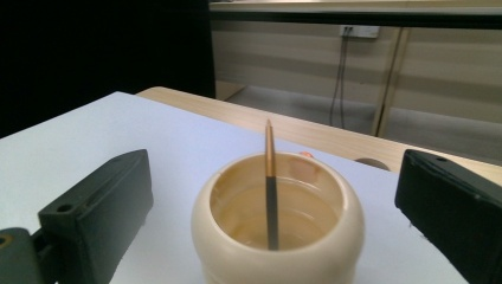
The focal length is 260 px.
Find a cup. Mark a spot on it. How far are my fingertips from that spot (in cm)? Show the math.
Where the fingertips would meet: at (271, 156), depth ≈ 11.2 cm
Cup: at (321, 219), depth ≈ 19.2 cm
Ahead = object depth - fingertip depth = 19.2 - 11.2 = 8.0 cm
Right of the fingertips ≈ 4.4 cm
Down from the fingertips ≈ 5.2 cm
Straight-line distance = √(ahead² + right² + down²) = √(8.0² + 4.4² + 5.2²) = 10.5 cm
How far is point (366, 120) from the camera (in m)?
1.523
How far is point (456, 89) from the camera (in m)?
1.141
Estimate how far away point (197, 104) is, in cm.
54.9
